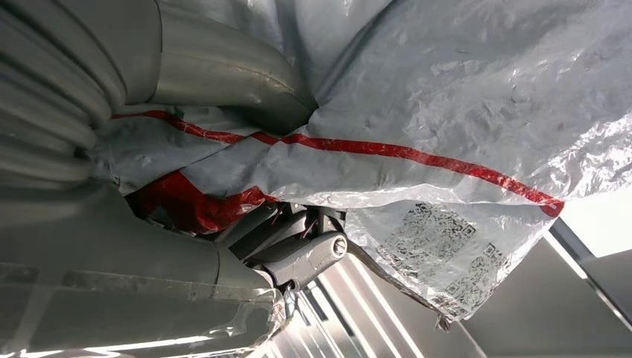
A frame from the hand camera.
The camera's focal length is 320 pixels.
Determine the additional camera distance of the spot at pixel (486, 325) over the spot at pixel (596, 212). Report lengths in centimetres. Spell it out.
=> Eighty-five centimetres
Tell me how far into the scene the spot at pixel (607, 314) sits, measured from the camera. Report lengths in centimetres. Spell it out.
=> Two hundred eighty-one centimetres
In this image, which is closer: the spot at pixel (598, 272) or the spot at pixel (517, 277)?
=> The spot at pixel (598, 272)
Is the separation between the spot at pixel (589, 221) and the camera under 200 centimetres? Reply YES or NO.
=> NO
